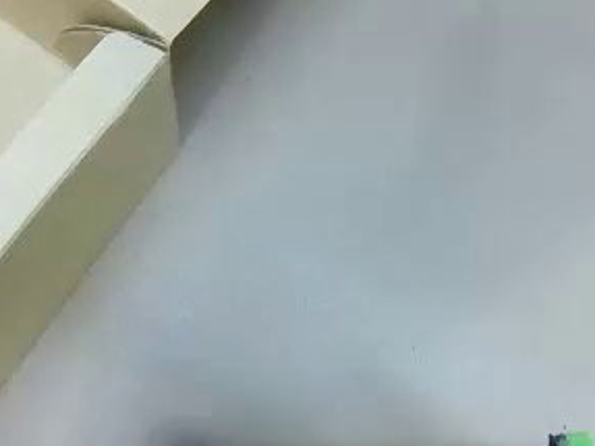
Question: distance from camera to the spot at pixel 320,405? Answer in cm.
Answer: about 25.3 cm

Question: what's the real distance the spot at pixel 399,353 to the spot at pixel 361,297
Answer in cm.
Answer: about 2.4 cm

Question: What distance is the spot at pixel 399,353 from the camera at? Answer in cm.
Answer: about 25.9 cm

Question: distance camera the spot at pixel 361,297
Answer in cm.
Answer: about 26.1 cm

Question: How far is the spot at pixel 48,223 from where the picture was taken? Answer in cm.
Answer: about 18.6 cm

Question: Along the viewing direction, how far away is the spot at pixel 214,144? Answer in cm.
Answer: about 26.6 cm

